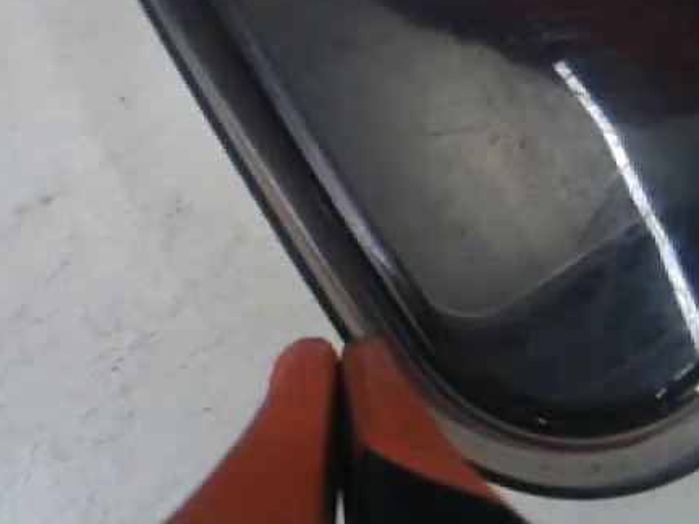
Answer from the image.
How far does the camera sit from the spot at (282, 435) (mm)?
~89 millimetres
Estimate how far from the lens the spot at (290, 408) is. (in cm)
~9.5 centimetres
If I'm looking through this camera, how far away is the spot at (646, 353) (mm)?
~210 millimetres
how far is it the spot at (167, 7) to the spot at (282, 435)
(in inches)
~3.2 inches
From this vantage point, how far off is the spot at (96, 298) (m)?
~0.196 metres
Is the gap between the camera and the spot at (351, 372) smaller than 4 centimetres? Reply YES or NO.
NO
